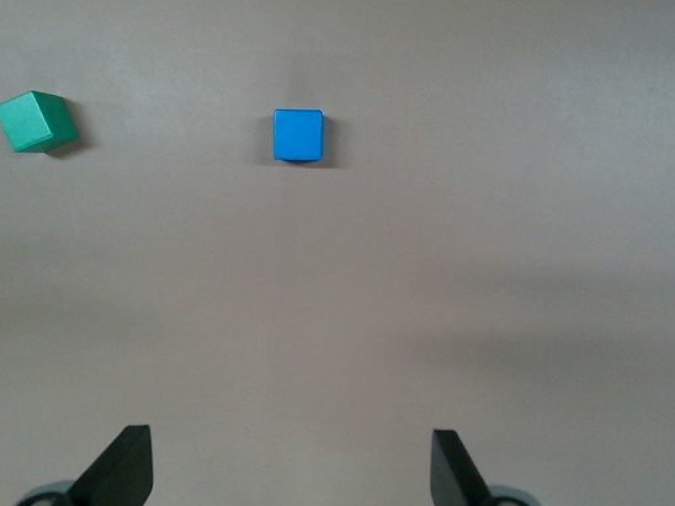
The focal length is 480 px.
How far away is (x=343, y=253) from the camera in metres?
0.558

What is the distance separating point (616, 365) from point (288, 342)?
0.398 m

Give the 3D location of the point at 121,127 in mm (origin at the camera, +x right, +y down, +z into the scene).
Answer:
(-246, -143, 538)

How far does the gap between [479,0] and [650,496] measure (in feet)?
2.097

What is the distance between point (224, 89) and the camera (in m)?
0.528

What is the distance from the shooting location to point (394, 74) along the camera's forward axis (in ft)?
1.705

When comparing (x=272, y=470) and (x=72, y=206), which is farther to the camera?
(x=272, y=470)

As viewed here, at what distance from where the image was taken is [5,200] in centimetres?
55.7

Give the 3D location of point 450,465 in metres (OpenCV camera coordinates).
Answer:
(0.030, 0.056, 0.124)

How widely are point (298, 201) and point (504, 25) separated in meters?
0.287

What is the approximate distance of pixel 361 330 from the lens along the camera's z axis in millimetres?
575

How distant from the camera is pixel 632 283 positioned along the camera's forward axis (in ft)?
1.820

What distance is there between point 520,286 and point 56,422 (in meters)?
0.618

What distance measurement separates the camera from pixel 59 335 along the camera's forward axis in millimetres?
588

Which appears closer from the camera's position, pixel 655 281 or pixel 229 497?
pixel 655 281

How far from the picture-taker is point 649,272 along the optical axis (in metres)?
0.552

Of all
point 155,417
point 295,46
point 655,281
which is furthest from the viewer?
point 155,417

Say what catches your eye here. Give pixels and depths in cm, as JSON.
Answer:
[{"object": "table", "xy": [288, 456], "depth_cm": 61.1}]
